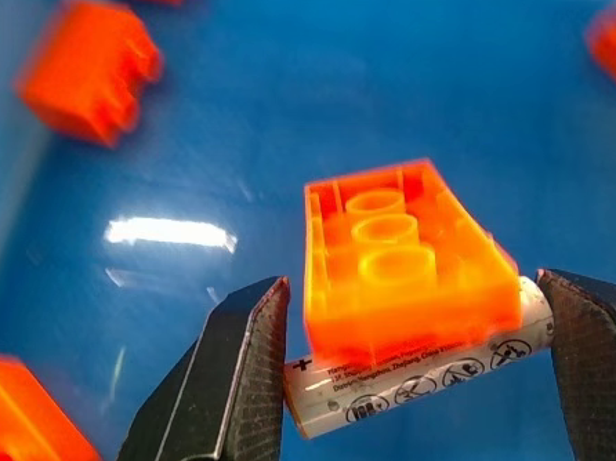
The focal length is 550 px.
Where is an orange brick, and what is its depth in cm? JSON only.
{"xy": [405, 273], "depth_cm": 9.2}
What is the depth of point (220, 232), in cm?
15.3
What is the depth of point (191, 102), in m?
0.168
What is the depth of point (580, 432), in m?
0.084
